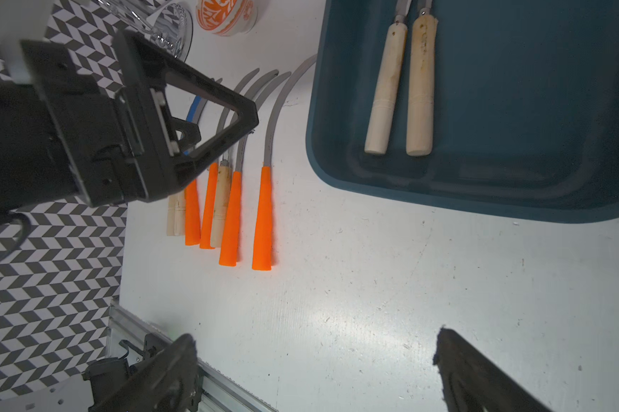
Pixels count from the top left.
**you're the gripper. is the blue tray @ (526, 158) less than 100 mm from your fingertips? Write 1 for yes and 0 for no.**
0

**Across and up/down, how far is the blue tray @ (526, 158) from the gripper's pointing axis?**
right 193 mm; up 30 mm

